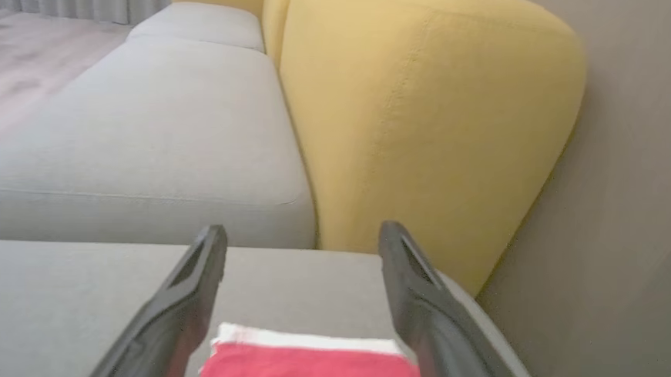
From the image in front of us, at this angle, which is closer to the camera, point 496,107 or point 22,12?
point 496,107

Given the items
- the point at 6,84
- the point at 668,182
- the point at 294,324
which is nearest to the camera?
the point at 294,324

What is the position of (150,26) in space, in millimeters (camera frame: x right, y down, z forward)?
(-810, -714, 1611)

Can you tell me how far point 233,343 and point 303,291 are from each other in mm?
137

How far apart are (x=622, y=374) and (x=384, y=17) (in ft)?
2.18

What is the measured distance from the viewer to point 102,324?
0.29m

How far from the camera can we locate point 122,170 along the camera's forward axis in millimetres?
570

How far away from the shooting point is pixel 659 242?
485 millimetres

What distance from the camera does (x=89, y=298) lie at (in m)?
0.32

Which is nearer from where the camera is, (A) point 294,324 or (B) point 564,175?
(A) point 294,324

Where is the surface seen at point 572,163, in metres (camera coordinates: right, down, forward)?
(0.354, -0.037, 0.603)

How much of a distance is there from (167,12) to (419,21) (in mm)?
1901

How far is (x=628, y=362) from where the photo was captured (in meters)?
0.60

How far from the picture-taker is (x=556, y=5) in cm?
65.9

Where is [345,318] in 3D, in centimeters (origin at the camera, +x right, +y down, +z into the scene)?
(1.0, 12.8, 37.1)

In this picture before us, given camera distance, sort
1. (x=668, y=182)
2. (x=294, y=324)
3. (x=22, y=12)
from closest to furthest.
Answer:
1. (x=294, y=324)
2. (x=668, y=182)
3. (x=22, y=12)

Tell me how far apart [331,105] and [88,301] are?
1.703 ft

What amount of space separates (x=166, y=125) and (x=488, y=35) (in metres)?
0.56

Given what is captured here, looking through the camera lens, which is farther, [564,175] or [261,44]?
[261,44]

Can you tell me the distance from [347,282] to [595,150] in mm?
413

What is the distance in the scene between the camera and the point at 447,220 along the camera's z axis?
610 millimetres

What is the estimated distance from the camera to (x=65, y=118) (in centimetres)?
65.7

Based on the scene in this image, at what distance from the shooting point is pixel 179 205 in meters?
0.57
